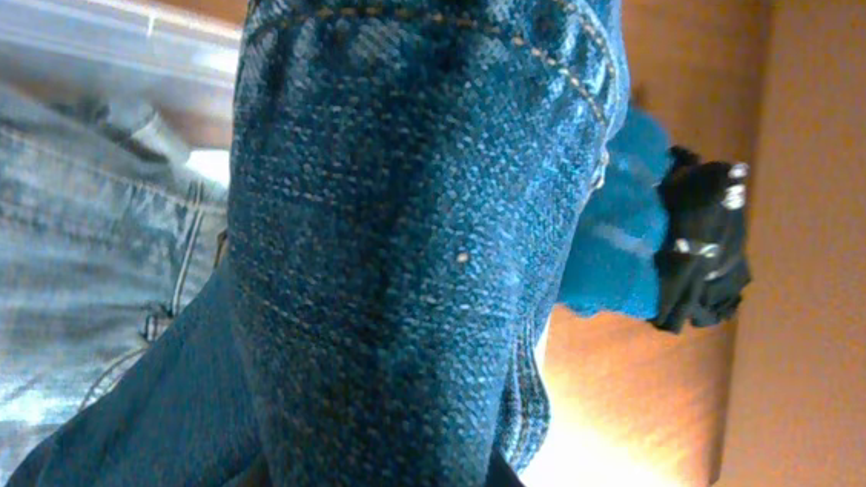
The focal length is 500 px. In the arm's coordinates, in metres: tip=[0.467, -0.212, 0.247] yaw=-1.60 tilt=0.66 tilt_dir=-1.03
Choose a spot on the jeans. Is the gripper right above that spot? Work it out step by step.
Jeans: at (39, 314)
Going straight down, the gripper lands at: (172, 255)
Offset right in the picture ≈ -0.061 m
Offset up in the picture ≈ -0.023 m
Picture right, in the arm's axes = (cos(yaw), sin(yaw)) = (cos(-1.60), sin(-1.60)) = (-0.029, -1.000)
Picture up, in the arm's axes = (-sin(yaw), cos(yaw)) = (1.000, -0.029)
Move = offset right × picture right + offset up × picture up = -0.061 × (-0.029, -1.000) + (-0.023) × (1.000, -0.029) = (-0.021, 0.062) m
New position = tip + move = (0.467, -0.212) + (-0.021, 0.062) = (0.446, -0.150) m
Length of the move = √((-0.021)² + 0.062²) = 0.065 m
Lined up (within 0.02 m)? 0.065 ≥ 0.02, so no
